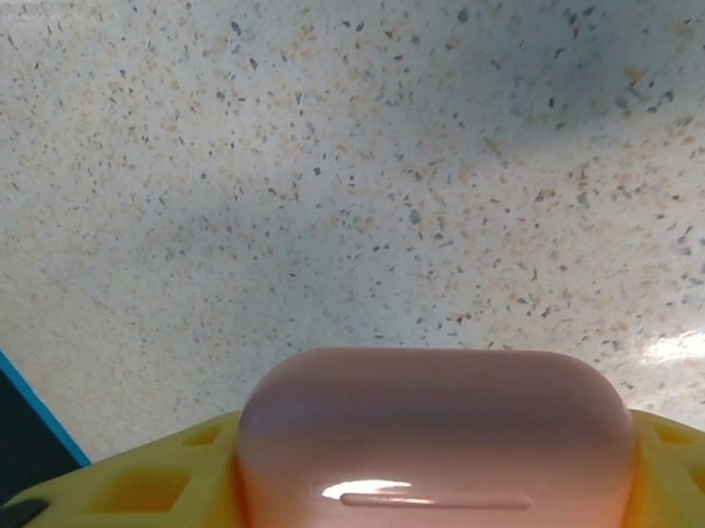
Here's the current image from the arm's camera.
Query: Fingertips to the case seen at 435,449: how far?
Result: 2.4 centimetres.
